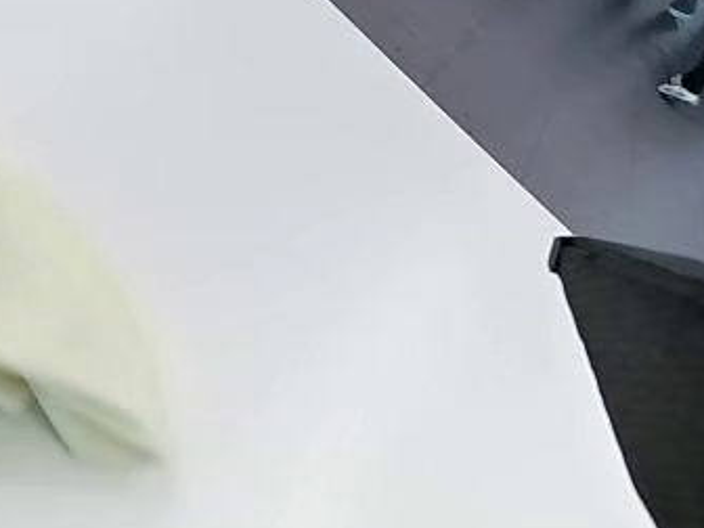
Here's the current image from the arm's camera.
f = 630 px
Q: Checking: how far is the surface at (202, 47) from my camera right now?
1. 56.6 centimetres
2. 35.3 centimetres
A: 2
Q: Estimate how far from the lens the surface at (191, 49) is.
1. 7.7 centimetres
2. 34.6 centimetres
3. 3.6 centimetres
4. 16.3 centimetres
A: 2
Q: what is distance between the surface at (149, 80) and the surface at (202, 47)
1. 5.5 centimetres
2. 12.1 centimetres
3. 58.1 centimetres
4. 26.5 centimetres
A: 1
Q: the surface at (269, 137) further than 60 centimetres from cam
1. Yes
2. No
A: 2
